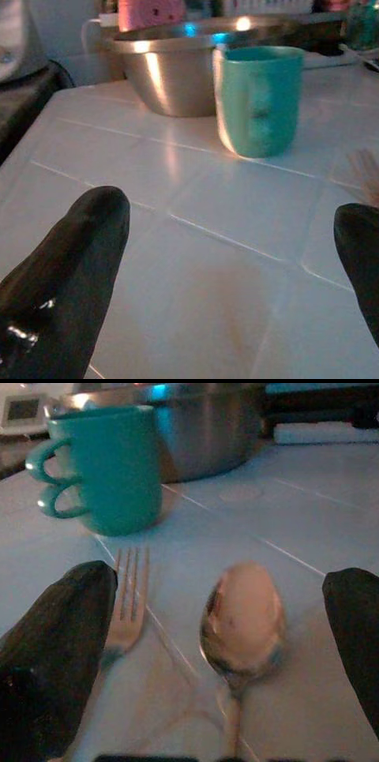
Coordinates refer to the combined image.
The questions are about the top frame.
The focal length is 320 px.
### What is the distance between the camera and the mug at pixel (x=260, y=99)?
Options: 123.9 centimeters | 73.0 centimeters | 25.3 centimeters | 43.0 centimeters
25.3 centimeters

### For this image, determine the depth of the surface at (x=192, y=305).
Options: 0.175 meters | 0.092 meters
0.175 meters

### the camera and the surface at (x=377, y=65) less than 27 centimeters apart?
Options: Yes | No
No

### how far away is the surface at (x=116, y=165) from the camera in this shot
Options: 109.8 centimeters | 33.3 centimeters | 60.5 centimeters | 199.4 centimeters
33.3 centimeters

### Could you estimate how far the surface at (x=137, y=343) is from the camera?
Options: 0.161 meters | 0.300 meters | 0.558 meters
0.161 meters

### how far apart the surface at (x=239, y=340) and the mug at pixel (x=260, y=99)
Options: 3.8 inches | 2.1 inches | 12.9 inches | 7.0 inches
7.0 inches

